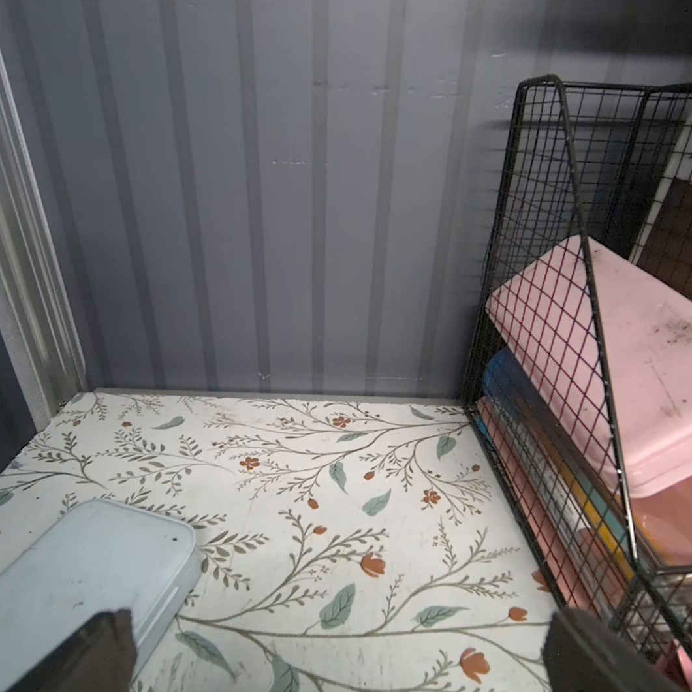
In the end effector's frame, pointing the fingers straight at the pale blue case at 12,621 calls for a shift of 15.5cm left and 10.5cm down.
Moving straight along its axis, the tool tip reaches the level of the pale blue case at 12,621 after 7.8cm.
